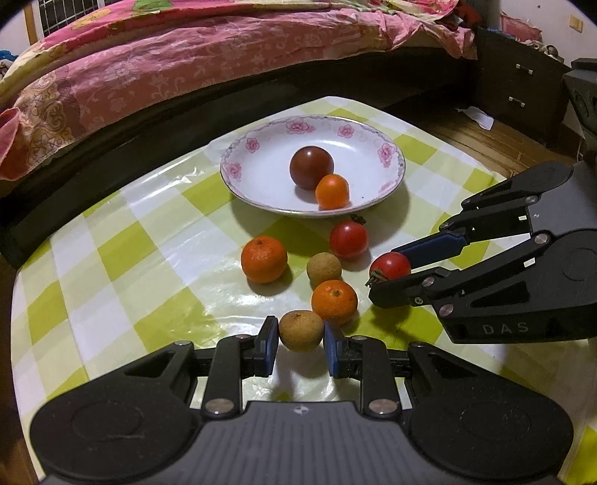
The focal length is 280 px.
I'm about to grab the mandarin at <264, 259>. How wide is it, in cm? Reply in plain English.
For the mandarin at <264, 259>, the width is 3.4 cm.
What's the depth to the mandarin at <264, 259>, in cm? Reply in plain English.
The depth of the mandarin at <264, 259> is 19.0 cm.
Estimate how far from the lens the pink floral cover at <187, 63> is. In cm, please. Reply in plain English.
The camera is separated from the pink floral cover at <187, 63> by 27.0 cm.
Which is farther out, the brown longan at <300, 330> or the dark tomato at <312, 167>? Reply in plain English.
Checking the brown longan at <300, 330> against the dark tomato at <312, 167>, the farther from the camera turns out to be the dark tomato.
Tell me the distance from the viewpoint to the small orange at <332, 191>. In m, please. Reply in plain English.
The small orange at <332, 191> appears at a camera distance of 0.224 m.
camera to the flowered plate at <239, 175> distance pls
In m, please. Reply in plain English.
The distance from the camera to the flowered plate at <239, 175> is 0.262 m.
